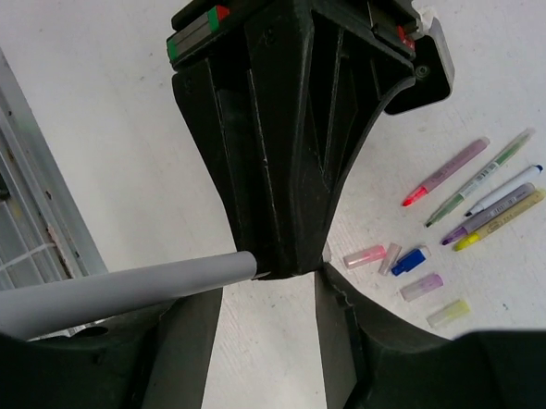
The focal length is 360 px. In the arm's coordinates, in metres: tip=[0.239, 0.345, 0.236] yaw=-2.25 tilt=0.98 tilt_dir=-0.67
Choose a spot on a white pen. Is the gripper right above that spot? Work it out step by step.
White pen: pixel (532, 171)
Spot straight below the gripper: (267, 267)
Error right in the image ~ 0.252 m
Error up in the image ~ 0.093 m
Image right, in the arm's axes = (cos(yaw), sin(yaw)) = (cos(-2.25), sin(-2.25)) = (-0.628, -0.778)
Image up, in the arm's axes = (-sin(yaw), cos(yaw)) = (0.778, -0.628)
Move = error right * image right + error up * image up = 0.252 * (-0.628, -0.778) + 0.093 * (0.778, -0.628) = (-0.086, -0.254) m
New position = tip + move = (0.239, 0.345) + (-0.086, -0.254) = (0.153, 0.091) m
Length of the move = sqrt((-0.086)**2 + (-0.254)**2) = 0.268 m
Lined up (within 0.02 m)? 0.268 >= 0.02, so no
